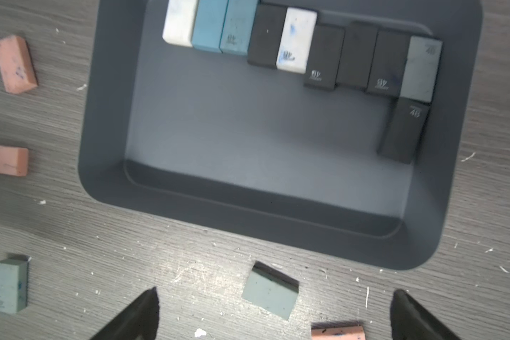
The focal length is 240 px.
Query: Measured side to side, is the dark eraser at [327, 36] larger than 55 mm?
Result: no
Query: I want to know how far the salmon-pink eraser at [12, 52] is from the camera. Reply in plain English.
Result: About 225 mm.
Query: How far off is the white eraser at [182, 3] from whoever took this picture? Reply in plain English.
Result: Somewhere near 200 mm.
